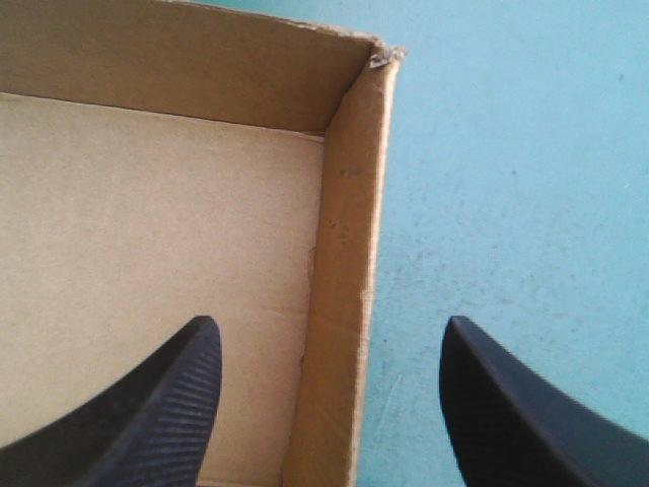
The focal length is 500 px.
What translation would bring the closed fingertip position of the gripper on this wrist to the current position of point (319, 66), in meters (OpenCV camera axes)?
(-0.003, -0.090, 0.066)

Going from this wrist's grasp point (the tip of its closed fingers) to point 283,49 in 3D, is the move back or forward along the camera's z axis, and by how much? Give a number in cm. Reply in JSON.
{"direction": "forward", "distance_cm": 5.6}

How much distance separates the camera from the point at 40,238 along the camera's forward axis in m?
0.24

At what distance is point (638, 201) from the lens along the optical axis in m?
0.28

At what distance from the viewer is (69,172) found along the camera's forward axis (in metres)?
0.25

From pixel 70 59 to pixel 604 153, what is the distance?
26.9 cm

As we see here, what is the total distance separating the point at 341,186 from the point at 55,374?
0.16 metres

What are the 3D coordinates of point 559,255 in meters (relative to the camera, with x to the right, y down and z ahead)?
(0.125, 0.019, 0.267)

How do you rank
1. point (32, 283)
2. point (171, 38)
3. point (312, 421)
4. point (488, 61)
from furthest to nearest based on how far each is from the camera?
point (488, 61), point (32, 283), point (312, 421), point (171, 38)

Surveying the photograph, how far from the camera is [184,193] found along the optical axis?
254 mm

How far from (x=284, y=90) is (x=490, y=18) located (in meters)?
0.14

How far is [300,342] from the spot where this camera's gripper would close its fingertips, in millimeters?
130

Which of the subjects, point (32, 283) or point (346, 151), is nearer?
point (346, 151)

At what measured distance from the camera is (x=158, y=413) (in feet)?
0.27

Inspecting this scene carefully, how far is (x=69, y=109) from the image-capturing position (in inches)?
10.06

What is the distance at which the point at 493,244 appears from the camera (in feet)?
0.87

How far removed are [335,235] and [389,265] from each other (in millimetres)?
57

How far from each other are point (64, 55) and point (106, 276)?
0.10m

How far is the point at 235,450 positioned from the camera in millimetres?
237

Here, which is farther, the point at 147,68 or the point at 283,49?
the point at 147,68

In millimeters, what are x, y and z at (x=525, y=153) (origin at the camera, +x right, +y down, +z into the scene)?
(110, -36, 275)

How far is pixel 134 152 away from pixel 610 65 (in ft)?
0.88

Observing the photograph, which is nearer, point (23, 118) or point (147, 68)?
point (147, 68)

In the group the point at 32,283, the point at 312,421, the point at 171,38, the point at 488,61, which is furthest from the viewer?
the point at 488,61

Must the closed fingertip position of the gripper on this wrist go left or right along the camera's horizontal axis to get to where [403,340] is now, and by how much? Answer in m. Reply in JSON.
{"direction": "right", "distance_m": 0.039}

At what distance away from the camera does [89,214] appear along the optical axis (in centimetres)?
24.8

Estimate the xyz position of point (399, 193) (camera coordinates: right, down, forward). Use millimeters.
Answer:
(40, -14, 265)
